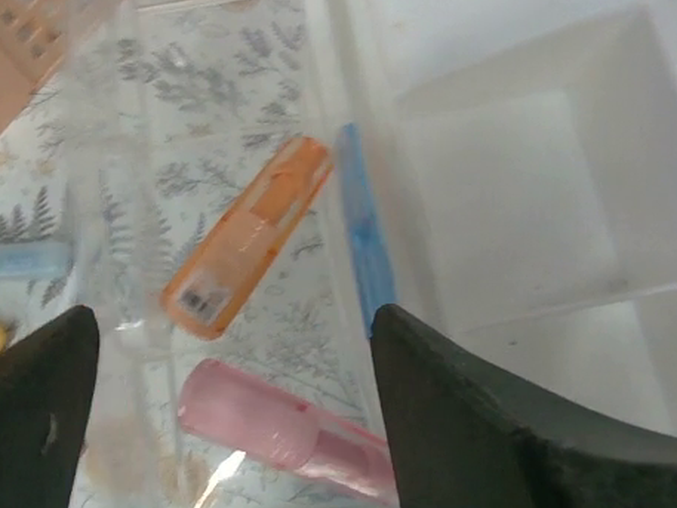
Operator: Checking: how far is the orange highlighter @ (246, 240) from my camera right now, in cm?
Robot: Around 23.2 centimetres.
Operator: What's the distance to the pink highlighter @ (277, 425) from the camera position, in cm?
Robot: Around 21.9 centimetres.
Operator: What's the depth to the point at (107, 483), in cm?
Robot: Around 35.7 centimetres.
